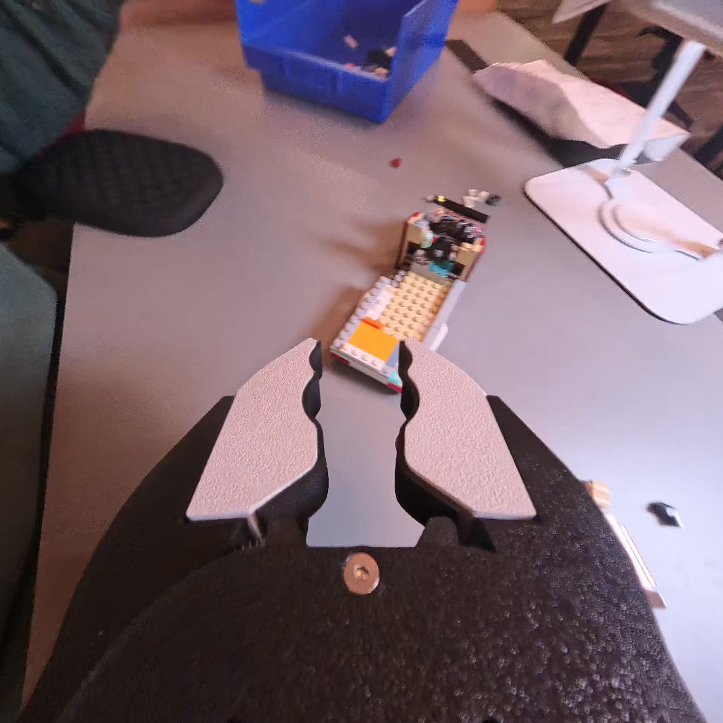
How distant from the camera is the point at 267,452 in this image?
7.5 cm

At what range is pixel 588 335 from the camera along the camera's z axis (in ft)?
0.886

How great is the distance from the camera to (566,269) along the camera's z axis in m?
0.306

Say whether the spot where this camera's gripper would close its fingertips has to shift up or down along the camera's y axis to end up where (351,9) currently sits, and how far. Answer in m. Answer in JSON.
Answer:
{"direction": "up", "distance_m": 0.596}

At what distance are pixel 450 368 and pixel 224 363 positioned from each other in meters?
0.191

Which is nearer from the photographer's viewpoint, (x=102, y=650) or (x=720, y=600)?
(x=102, y=650)

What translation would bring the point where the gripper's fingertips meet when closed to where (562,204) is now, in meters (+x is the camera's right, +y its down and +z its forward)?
(0.231, -0.172, 0.204)

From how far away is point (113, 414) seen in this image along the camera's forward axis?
0.215 metres

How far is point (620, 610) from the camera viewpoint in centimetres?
4.9

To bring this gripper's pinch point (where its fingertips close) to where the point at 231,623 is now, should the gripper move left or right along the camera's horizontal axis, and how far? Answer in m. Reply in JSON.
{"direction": "left", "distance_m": 0.019}

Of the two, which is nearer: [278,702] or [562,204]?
[278,702]

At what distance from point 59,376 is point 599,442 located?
404 mm

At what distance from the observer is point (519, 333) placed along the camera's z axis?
0.268 metres

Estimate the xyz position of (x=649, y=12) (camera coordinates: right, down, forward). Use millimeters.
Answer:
(224, -271, 236)

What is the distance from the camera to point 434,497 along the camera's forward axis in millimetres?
67

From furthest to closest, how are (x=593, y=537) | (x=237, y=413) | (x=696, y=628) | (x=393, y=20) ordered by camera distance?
(x=393, y=20)
(x=696, y=628)
(x=237, y=413)
(x=593, y=537)

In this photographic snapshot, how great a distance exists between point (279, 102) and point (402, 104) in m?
0.172

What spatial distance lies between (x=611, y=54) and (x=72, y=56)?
12.939 feet

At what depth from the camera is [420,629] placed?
4.4cm

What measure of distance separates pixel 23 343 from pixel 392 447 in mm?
262

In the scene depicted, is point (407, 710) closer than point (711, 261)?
Yes

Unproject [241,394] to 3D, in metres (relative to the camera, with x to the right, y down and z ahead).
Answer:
(-0.037, 0.010, 0.094)

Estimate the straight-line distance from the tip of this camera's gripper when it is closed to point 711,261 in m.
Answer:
0.418

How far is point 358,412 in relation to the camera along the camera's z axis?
0.741 ft

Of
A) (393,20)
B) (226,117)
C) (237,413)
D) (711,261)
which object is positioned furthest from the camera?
(393,20)

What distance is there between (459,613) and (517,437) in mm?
47

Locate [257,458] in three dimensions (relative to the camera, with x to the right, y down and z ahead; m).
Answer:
(-0.025, 0.024, 0.073)
